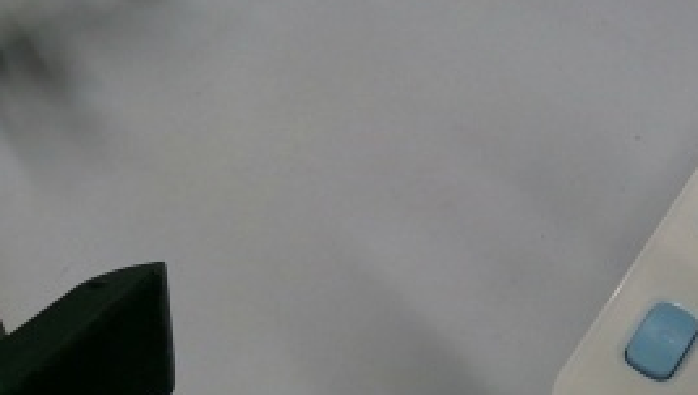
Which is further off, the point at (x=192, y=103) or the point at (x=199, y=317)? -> point at (x=192, y=103)
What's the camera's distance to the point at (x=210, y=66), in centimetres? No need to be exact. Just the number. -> 30
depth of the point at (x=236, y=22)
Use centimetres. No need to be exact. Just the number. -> 31
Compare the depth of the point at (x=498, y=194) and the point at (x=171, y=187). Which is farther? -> point at (x=171, y=187)
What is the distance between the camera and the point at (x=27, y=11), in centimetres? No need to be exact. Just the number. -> 41
